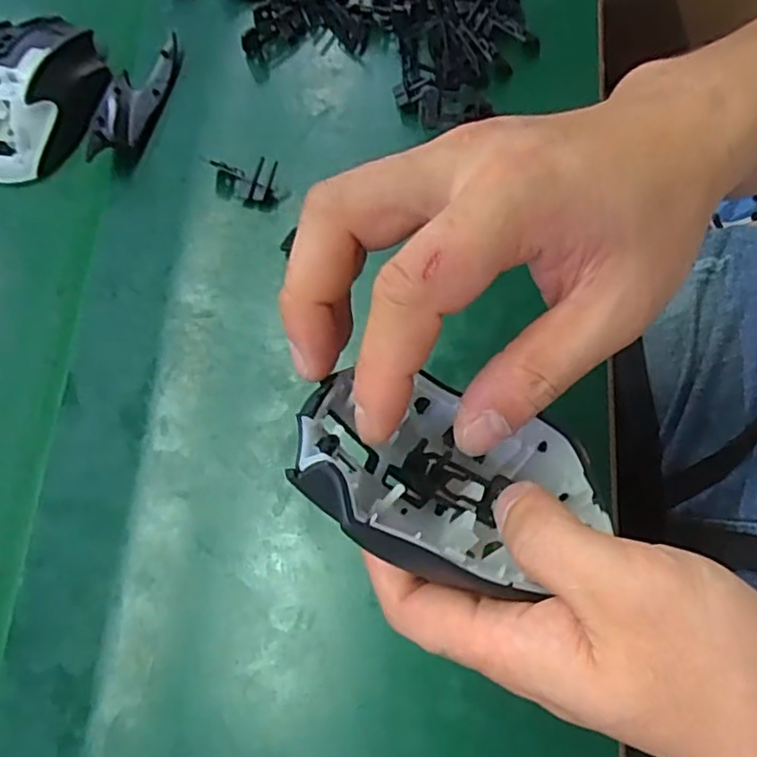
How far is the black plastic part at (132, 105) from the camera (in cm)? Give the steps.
Endpoints: (176, 34), (115, 163)
Real size ≈ 8.7 cm
Size in pixels = √((176 - 115)² + (163 - 34)²) = 143 px
Focal length ≈ 650 px
Depth = focal length × real size / size in pixels = 650 × 8.7 / 143 = 39.5 cm
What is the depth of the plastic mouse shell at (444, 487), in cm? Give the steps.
Endpoints: (302, 407), (613, 533)
Real size ≈ 11.5 cm
Size in pixels = √((613 - 302)² + (533 - 407)²) = 336 px
Depth = focal length × real size / size in pixels = 650 × 11.5 / 336 = 22.2 cm
